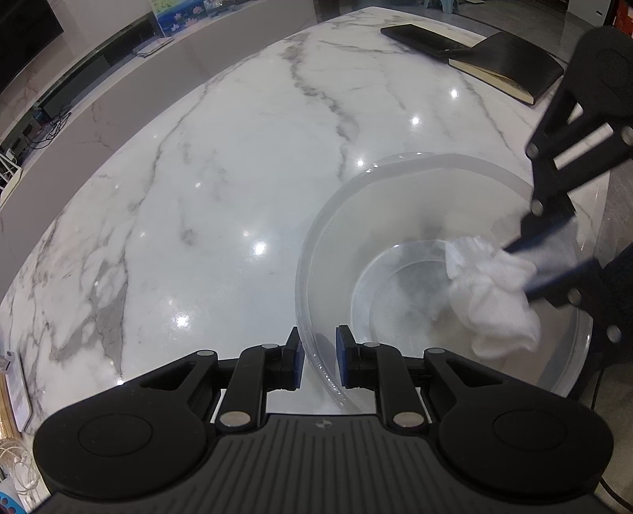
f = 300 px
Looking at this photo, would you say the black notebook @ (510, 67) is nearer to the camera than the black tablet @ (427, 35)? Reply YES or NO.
YES

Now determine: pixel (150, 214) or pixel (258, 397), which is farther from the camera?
pixel (150, 214)

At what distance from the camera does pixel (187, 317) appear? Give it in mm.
180

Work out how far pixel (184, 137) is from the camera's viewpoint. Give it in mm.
268

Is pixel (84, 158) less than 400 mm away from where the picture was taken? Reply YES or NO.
NO

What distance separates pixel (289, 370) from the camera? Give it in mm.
96

